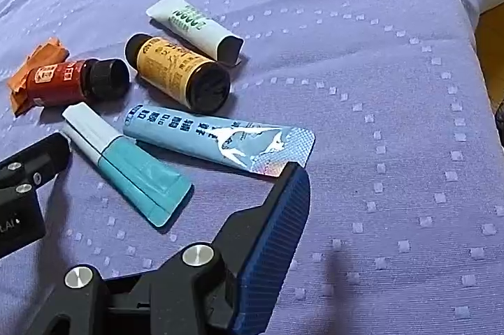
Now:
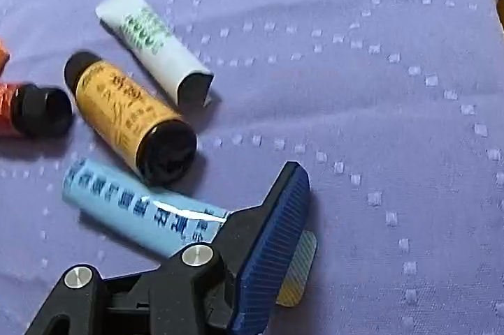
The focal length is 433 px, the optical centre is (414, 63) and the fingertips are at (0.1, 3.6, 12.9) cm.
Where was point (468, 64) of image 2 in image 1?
[427, 21]
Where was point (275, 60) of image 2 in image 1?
[287, 31]
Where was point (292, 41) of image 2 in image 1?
[300, 18]
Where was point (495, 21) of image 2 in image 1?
out of view
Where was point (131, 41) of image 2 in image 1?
[178, 26]
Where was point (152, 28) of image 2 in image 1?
[195, 16]
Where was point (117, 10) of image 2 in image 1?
[165, 9]
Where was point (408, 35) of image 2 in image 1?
[385, 7]
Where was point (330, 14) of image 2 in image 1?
out of view
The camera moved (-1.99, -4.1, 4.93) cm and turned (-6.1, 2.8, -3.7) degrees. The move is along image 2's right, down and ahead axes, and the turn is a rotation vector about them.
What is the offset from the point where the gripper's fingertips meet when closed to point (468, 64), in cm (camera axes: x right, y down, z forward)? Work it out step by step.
Same point in image 1: (427, 21)
Lens distortion: small
Without the rotation = (427, 21) rotated by (6.1, -2.8, 3.7) degrees = (410, -26)
Parallax in y = -26 - 64 = -90 px
Pixels from centre = -26 - 63 = -89 px
Depth = (focal length * move down - pixels from centre * move ahead) / parallax = (433 * (-4.1) - (-89) * 4.93) / (-90) = (-1775.3 - (-438.77)) / (-90) = -1336.53 / (-90) = 14.9 cm
Right of the camera = (x - centre x) * depth / focal length = (468 - 414) * 14.9 / 433 = 1.9 cm
Down from the camera = (y - centre y) * depth / focal length = (64 - 63) * 14.9 / 433 = 0.0 cm
Offset = (right, down, depth) - fingertips = (1.9, 0.0, 14.9) - (0.1, 3.6, 12.9) = (1.8, -3.6, 2.0) cm
If I closed now, would that point be between the fingertips? no
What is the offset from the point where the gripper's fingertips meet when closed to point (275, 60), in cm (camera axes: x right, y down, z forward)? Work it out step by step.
Same point in image 1: (287, 31)
Lens distortion: small
Without the rotation = (287, 31) rotated by (6.1, -2.8, 3.7) degrees = (266, -26)
Parallax in y = -26 - 60 = -86 px
Pixels from centre = -26 - 63 = -89 px
Depth = (focal length * move down - pixels from centre * move ahead) / parallax = (433 * (-4.1) - (-89) * 4.93) / (-86) = (-1775.3 - (-438.77)) / (-86) = -1336.53 / (-86) = 15.5 cm
Right of the camera ~ -5.2 cm
Down from the camera ~ -0.1 cm
Offset = (right, down, depth) - fingertips = (-5.2, -0.1, 15.5) - (0.1, 3.6, 12.9) = (-5.3, -3.7, 2.6) cm
If I closed now, would that point be between the fingertips? no
